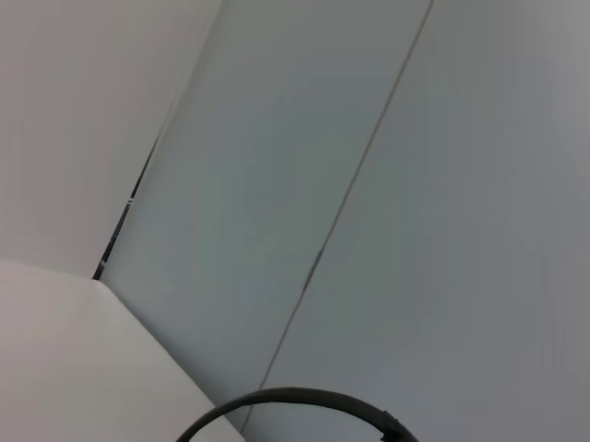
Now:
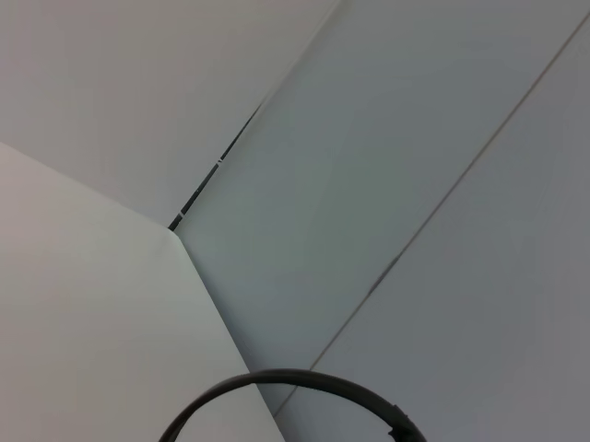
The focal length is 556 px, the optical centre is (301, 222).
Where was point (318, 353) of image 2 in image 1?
[269, 360]
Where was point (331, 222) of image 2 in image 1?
[253, 233]
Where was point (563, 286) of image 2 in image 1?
[469, 239]
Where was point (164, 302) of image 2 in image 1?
[104, 351]
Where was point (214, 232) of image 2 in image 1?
[140, 271]
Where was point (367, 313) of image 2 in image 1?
[305, 310]
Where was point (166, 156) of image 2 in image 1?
[73, 207]
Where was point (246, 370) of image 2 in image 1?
[203, 396]
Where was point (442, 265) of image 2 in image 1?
[363, 247]
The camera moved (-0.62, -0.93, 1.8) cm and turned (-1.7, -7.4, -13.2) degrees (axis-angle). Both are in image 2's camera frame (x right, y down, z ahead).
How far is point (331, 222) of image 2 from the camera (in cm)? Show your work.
Match in image 1: (253, 233)
Lens distortion: small
Without the rotation = (253, 233) rotated by (1.7, 7.4, 13.2) degrees = (325, 214)
Parallax in y = 214 − 222 = -8 px, too small to triangulate
Estimated depth ≈ 63.7 cm
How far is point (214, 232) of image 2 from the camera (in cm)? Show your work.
Match in image 1: (140, 271)
Lens distortion: small
Without the rotation = (140, 271) rotated by (1.7, 7.4, 13.2) degrees = (210, 225)
Parallax in y = 225 − 232 = -7 px, too small to triangulate
Estimated depth ≈ 79.5 cm
